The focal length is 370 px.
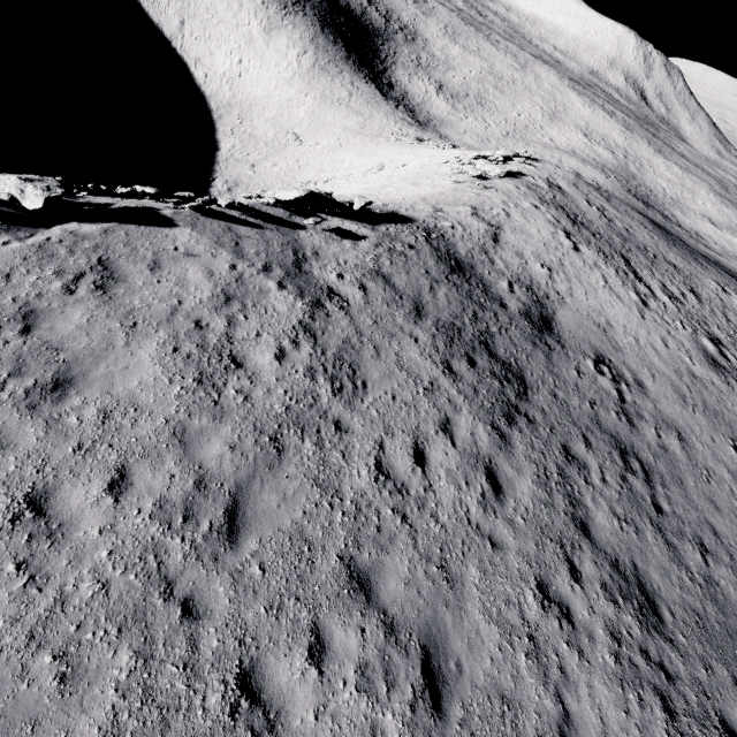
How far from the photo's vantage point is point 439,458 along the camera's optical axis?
8.68m

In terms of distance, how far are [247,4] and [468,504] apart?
87.0m

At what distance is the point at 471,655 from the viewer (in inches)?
249

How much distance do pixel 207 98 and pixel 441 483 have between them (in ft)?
241

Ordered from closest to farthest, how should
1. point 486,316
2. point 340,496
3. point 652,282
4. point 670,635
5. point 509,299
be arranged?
point 340,496 → point 670,635 → point 486,316 → point 509,299 → point 652,282

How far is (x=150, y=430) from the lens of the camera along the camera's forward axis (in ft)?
22.3

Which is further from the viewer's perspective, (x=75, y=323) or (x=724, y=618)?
(x=724, y=618)

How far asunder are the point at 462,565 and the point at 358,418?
12.1ft

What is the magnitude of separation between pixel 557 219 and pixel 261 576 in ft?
83.3

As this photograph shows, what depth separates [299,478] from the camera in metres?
7.22

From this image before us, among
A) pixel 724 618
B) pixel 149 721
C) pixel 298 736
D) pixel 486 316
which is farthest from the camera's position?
pixel 486 316

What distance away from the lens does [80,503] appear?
573 cm

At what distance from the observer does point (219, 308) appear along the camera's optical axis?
930 cm

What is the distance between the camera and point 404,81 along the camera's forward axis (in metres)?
76.8

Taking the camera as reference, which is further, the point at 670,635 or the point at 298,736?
the point at 670,635

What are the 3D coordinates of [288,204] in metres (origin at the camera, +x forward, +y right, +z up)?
(15.70, -3.41, 6.99)

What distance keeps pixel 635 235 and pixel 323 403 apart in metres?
29.9

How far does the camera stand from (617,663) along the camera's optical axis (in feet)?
23.5

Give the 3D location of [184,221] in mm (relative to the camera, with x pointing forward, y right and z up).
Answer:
(11188, -5576, 4458)

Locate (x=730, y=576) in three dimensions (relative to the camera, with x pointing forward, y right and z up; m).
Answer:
(9.63, 9.47, -5.43)

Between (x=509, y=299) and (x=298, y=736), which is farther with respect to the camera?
(x=509, y=299)

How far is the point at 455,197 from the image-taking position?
22.2 m

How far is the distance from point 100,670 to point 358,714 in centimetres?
352
